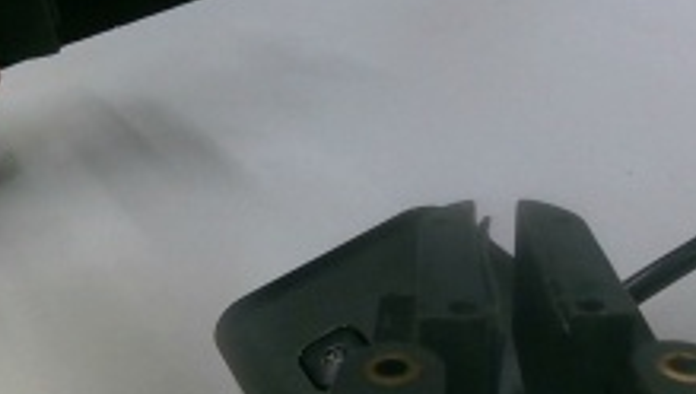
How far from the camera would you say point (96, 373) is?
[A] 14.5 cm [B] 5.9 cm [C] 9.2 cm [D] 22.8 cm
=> [D]
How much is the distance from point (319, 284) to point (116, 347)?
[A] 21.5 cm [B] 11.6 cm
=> [B]
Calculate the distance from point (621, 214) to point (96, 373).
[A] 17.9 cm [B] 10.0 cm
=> [A]
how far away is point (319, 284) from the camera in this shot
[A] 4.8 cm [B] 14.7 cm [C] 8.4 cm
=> [B]
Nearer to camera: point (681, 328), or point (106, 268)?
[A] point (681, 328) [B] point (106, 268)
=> [A]
